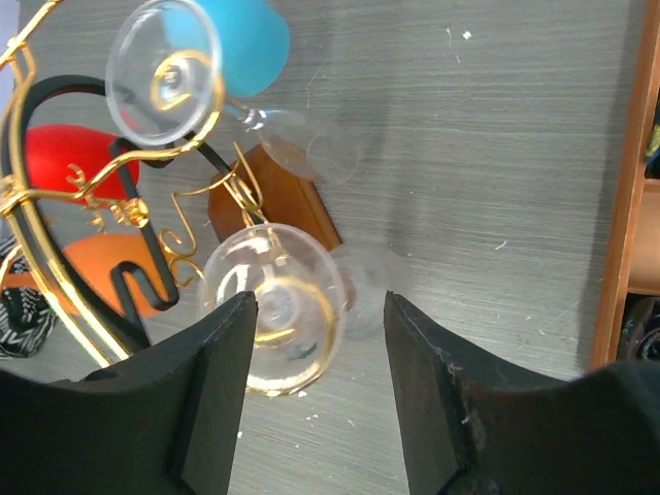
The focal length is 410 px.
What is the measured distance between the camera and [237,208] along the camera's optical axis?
49.5 centimetres

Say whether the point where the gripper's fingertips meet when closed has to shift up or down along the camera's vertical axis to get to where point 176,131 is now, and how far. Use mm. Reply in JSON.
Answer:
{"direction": "up", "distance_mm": 75}

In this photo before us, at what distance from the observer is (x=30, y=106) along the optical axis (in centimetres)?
24.6

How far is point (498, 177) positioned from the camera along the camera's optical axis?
38.9 cm

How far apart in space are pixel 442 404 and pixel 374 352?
1.214ft

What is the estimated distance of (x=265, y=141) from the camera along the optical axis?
0.932ft

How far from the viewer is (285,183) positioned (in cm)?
45.9

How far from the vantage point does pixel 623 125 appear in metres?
0.351

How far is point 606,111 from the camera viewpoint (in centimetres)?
35.5

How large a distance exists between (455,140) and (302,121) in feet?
0.583

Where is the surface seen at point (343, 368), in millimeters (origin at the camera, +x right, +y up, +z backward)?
(22, -129, -450)

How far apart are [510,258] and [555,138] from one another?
117 mm

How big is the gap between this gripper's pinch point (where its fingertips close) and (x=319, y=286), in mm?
17

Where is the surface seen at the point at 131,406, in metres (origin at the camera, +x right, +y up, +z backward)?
(-0.027, -0.021, -0.055)

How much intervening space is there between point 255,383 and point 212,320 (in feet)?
0.221

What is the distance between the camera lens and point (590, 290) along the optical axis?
1.187ft

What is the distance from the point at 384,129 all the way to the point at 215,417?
38.5 cm

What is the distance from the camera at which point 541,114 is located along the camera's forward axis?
374 millimetres

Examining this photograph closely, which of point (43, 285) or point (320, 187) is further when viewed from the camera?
point (320, 187)

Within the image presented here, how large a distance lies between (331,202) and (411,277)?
121mm

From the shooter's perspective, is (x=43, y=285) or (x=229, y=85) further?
(x=229, y=85)

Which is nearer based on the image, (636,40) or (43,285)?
(43,285)

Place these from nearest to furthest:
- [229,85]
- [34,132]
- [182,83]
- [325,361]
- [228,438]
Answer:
[228,438] → [325,361] → [182,83] → [229,85] → [34,132]

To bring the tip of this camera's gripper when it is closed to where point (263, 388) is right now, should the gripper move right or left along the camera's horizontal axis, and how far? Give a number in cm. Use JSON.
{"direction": "left", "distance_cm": 2.3}

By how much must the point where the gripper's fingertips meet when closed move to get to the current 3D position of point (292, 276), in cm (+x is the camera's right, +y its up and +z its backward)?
(-1.1, 0.8, -2.0)

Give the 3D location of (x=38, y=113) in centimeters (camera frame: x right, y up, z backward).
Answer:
(-45.5, 22.0, -63.7)

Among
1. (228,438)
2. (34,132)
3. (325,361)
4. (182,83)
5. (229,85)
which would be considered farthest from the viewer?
(34,132)
